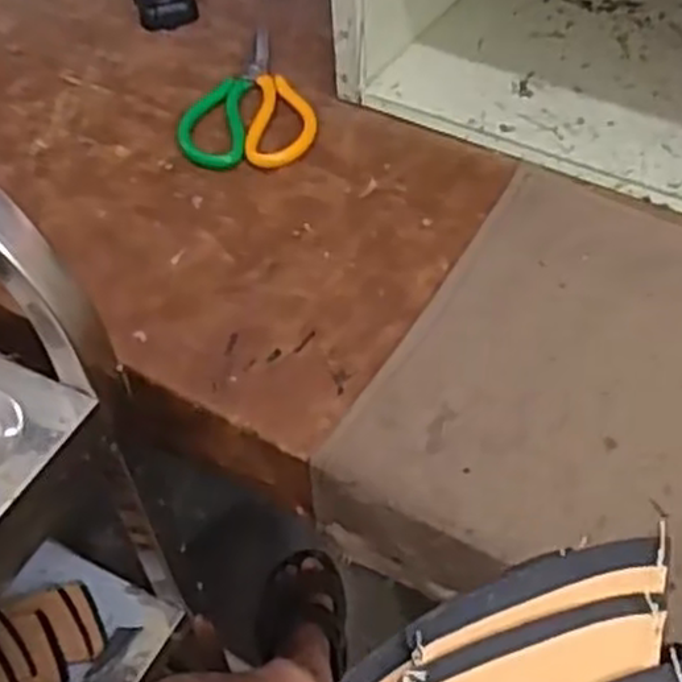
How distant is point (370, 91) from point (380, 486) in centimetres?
34.7

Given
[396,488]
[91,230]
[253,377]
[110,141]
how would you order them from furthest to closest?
1. [110,141]
2. [91,230]
3. [253,377]
4. [396,488]

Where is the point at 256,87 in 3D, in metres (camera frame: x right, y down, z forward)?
(-0.067, -0.201, 0.749)

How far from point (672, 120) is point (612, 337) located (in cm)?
21.4

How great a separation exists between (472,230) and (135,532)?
1.030 ft

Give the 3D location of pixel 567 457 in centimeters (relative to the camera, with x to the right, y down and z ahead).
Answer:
(12.7, 6.5, 52.8)

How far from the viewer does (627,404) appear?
548 millimetres

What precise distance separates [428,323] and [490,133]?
185 mm

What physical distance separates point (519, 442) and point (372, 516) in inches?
3.67

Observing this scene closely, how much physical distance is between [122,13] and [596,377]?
0.542 metres

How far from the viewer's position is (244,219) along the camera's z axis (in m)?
0.659

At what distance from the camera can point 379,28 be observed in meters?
0.720

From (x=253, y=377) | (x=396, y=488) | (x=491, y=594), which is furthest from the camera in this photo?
(x=253, y=377)

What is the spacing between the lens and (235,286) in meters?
0.621

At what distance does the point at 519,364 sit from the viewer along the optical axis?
0.568 meters

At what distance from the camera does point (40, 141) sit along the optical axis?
726 mm

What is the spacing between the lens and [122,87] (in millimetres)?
768

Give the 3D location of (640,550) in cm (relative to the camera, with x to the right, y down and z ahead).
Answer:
(7.6, 5.4, 24.0)

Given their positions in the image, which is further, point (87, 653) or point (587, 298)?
point (87, 653)

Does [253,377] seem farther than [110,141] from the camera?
No

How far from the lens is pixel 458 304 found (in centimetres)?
60.2

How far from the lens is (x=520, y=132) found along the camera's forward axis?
693mm
